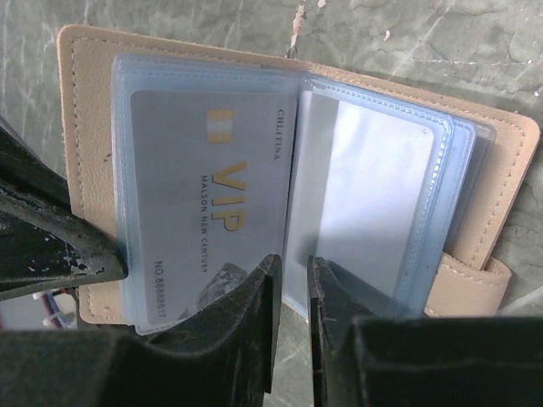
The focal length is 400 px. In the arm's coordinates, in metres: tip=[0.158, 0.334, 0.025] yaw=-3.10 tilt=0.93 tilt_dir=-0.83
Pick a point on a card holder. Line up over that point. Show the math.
Card holder: at (91, 45)
Where the gripper would land: (325, 254)
Gap right in the picture ≈ -0.021 m
Gap up in the picture ≈ 0.072 m
Picture right, in the arm's axes = (cos(yaw), sin(yaw)) = (cos(-3.10), sin(-3.10)) = (-0.999, -0.042)
Picture up, in the arm's axes = (-sin(yaw), cos(yaw)) = (0.042, -0.999)
Move = gap right · picture right + gap up · picture up = -0.021 · (-0.999, -0.042) + 0.072 · (0.042, -0.999) = (0.024, -0.071) m
Goal = tip + move = (0.158, 0.334) + (0.024, -0.071) = (0.182, 0.263) m
Length of the move = √(0.024² + (-0.071)²) = 0.075 m
Lined up to begin with (within 0.02 m)? 0.075 ≥ 0.02, so no
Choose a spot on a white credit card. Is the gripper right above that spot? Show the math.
White credit card: at (212, 137)
Where the gripper would land: (325, 254)
Gap right in the picture ≈ -0.012 m
Gap up in the picture ≈ 0.048 m
Picture right, in the arm's axes = (cos(yaw), sin(yaw)) = (cos(-3.10), sin(-3.10)) = (-0.999, -0.042)
Picture up, in the arm's axes = (-sin(yaw), cos(yaw)) = (0.042, -0.999)
Move = gap right · picture right + gap up · picture up = -0.012 · (-0.999, -0.042) + 0.048 · (0.042, -0.999) = (0.014, -0.047) m
Goal = tip + move = (0.158, 0.334) + (0.014, -0.047) = (0.172, 0.287) m
Length of the move = √(0.014² + (-0.047)²) = 0.049 m
Lined up (within 0.02 m)? 0.049 ≥ 0.02, so no
